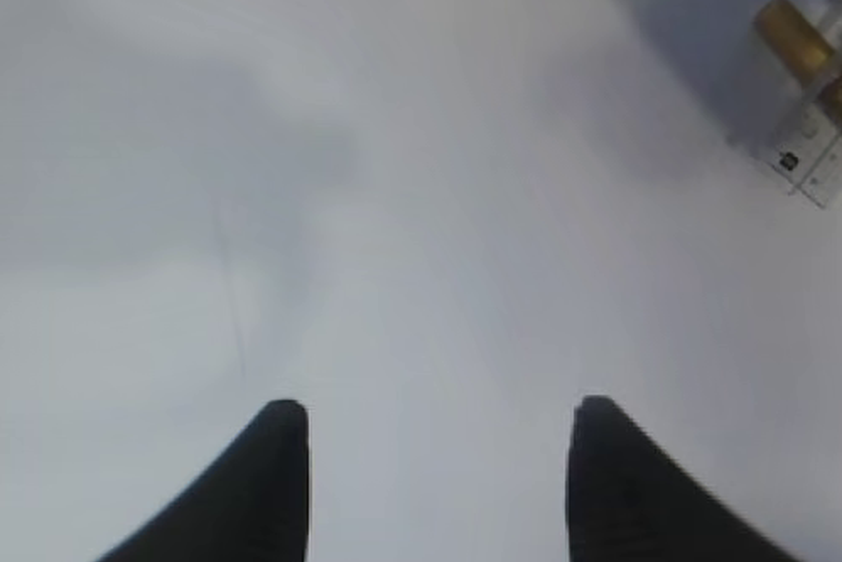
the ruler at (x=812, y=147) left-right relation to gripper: right
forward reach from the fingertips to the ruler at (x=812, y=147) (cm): 16.5
